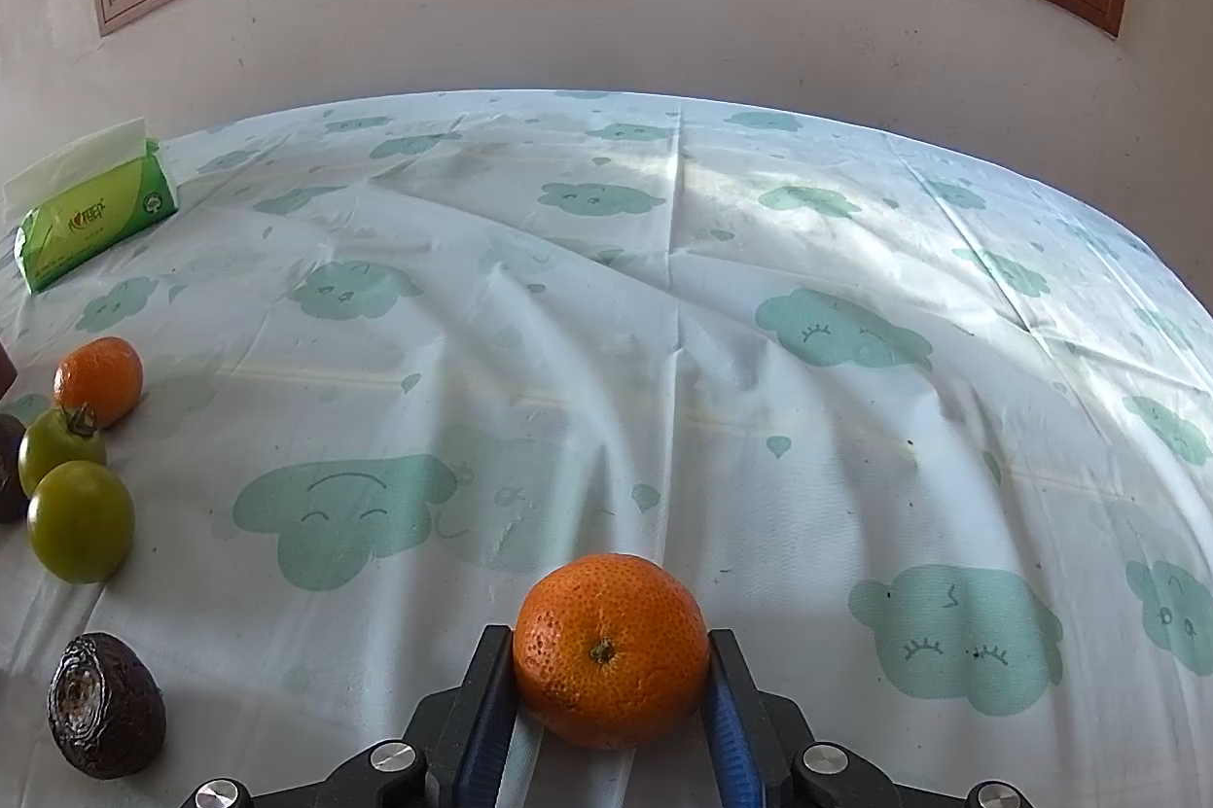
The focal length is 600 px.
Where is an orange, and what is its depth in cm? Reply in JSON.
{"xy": [609, 664], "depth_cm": 10.1}
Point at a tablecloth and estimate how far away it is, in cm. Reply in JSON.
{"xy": [799, 434], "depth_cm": 17.3}
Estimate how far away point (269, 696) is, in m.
0.12
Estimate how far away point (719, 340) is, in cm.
20.0
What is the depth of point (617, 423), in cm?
17.4
